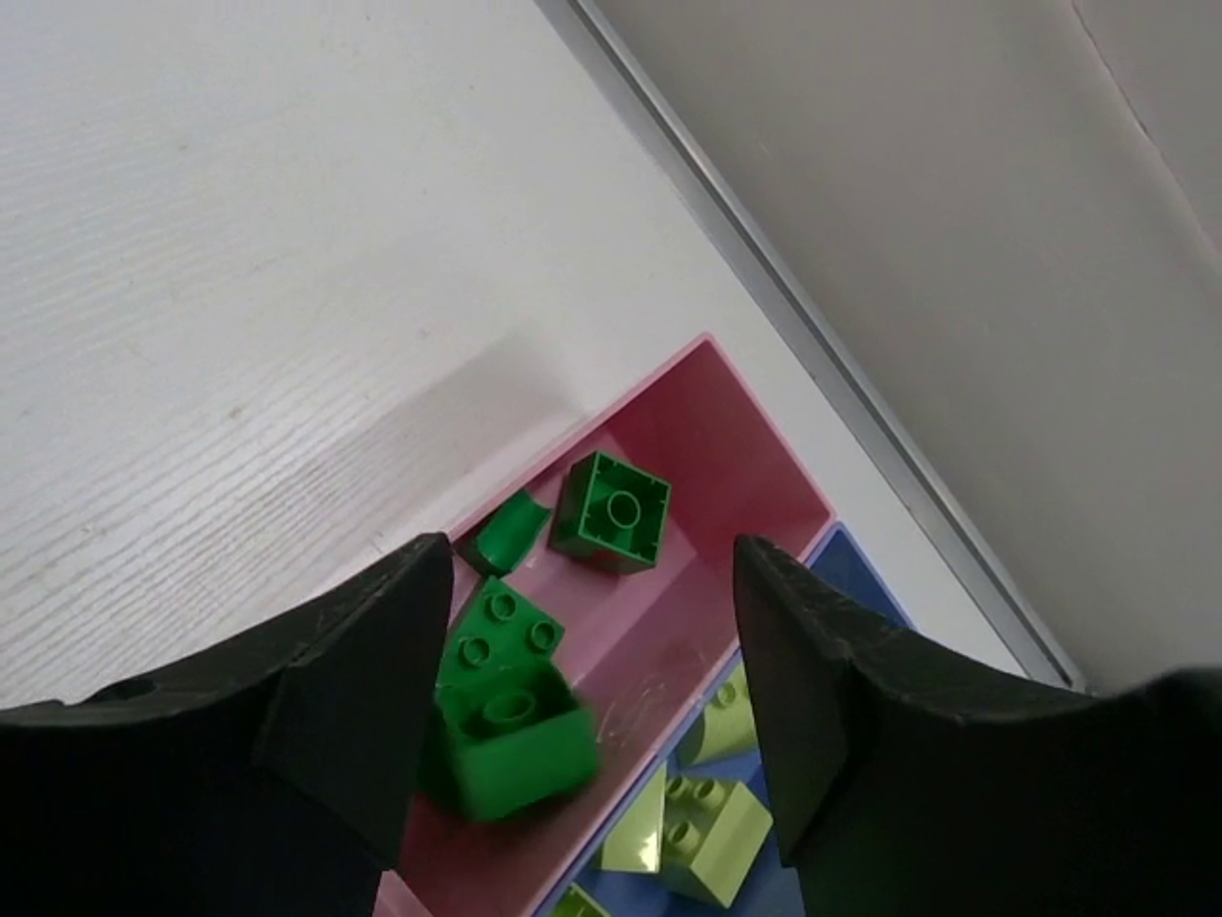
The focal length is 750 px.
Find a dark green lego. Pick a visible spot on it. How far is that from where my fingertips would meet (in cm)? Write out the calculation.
Where the fingertips would meet: pixel (587, 550), depth: about 14.9 cm
Dark green lego: pixel (608, 526), depth: about 25.0 cm
Ahead = object depth - fingertip depth = 25.0 - 14.9 = 10.1 cm
Right of the fingertips: about 0.3 cm
Down from the fingertips: about 0.3 cm
Total distance = sqrt(ahead^2 + right^2 + down^2) = sqrt(10.1^2 + 0.3^2 + 0.3^2) = 10.1 cm
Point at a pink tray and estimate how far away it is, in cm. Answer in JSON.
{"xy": [652, 635], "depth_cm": 25.0}
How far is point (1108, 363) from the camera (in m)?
0.37
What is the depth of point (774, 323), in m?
0.39
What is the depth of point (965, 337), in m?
0.40
